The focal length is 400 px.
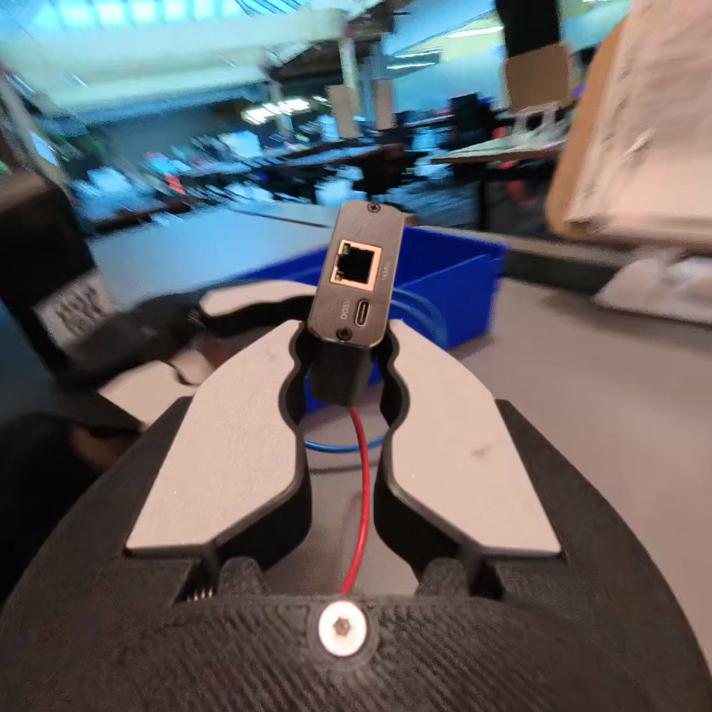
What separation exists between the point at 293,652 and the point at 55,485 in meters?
0.288

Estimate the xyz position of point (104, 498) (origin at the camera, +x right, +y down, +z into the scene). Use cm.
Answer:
(-4.5, 2.5, 6.9)

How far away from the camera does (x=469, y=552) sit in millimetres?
64

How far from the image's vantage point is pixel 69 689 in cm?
4.4

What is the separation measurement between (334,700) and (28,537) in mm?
324

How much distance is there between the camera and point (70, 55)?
467.1 cm

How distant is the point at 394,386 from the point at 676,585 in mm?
235

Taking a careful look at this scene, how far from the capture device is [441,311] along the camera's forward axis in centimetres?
42.3

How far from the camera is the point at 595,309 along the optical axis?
1.617ft

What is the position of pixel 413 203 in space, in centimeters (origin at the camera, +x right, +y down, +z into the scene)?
(67.9, -187.8, 486.3)

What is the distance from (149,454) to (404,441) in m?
0.051

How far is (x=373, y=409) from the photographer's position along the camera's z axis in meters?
0.392

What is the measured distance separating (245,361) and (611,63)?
0.548 m

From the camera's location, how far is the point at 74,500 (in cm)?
26.4

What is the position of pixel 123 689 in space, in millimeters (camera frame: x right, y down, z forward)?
(-26, 37, 44)

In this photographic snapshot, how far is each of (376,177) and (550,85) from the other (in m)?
2.107

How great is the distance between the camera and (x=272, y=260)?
2.833 ft

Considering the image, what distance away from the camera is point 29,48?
4.464 meters
